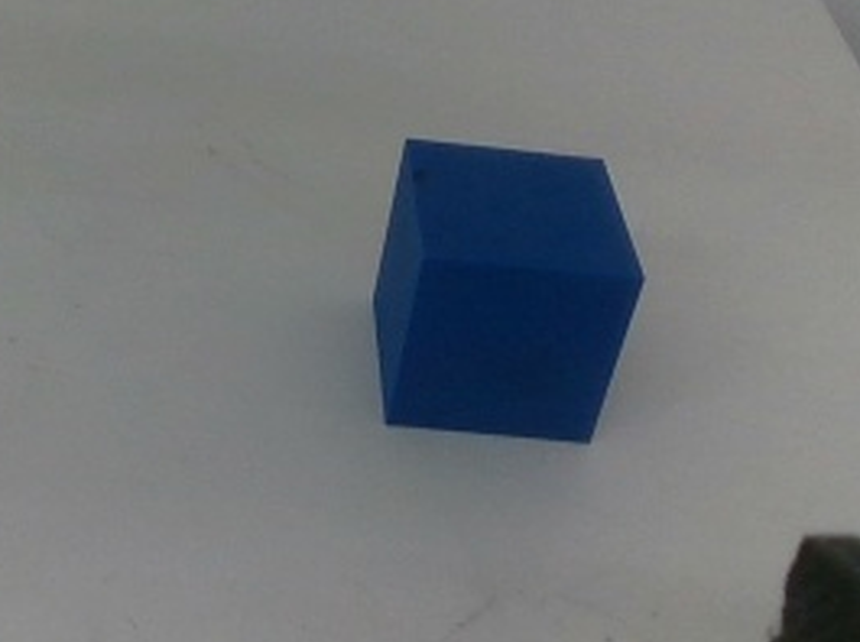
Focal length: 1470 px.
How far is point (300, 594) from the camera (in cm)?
31.4
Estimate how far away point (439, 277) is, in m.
0.330
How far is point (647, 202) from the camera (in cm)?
46.0
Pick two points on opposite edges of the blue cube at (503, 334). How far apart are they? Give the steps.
Real size ~ 7.0 cm
Endpoints: (493, 433), (524, 153)
Size in the image = sqrt((524 - 493)**2 + (433 - 153)**2) = 282 px
